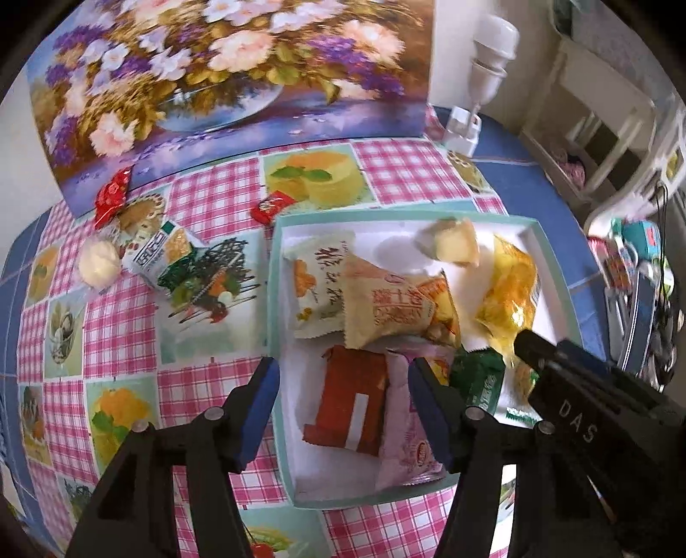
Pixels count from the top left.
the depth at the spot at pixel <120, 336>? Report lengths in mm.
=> 198
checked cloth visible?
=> yes
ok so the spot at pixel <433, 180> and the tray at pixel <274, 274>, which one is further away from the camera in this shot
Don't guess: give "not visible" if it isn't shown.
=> spot at pixel <433, 180>
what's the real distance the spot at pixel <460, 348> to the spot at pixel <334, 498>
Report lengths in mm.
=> 156
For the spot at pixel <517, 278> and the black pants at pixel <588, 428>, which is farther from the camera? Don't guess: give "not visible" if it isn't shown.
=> not visible
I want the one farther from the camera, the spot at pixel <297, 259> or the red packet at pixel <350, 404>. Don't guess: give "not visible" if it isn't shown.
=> spot at pixel <297, 259>
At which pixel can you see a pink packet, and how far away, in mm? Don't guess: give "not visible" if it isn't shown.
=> <407, 434>, 143 mm
